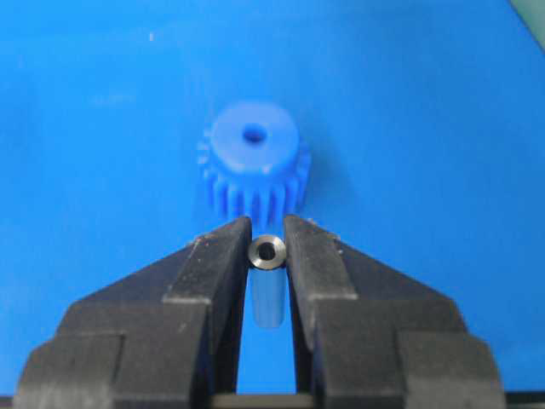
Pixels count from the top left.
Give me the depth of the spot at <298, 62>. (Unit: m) ~0.396 metres
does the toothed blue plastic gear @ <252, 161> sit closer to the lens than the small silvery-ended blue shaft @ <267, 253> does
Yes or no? no
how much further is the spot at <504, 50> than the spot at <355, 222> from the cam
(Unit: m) ~0.087 metres
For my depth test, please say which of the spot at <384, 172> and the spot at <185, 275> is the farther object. the spot at <384, 172>
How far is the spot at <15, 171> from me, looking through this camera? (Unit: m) ~0.333 metres
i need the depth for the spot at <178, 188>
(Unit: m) ~0.332 metres
